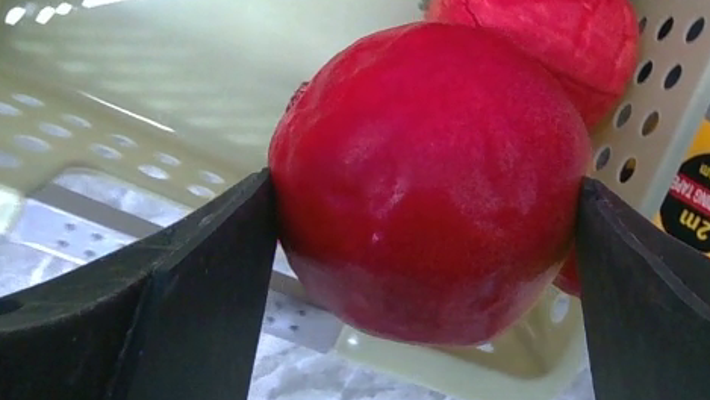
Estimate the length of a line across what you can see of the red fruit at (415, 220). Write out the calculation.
Actual size ≈ 6.6 cm
Edges: (391, 339), (455, 25)
Size in pixels = √((455 - 391)² + (339 - 25)²) = 320 px
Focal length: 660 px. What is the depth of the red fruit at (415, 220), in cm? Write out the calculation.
Distance from the camera = focal length × actual size / size in pixels = 660 × 6.6 / 320 = 13.6 cm
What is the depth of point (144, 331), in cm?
8.2
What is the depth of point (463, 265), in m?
0.125
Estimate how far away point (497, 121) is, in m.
0.129
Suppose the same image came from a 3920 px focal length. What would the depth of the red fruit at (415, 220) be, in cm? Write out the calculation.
Distance from the camera = focal length × actual size / size in pixels = 3920 × 6.6 / 320 = 80.8 cm
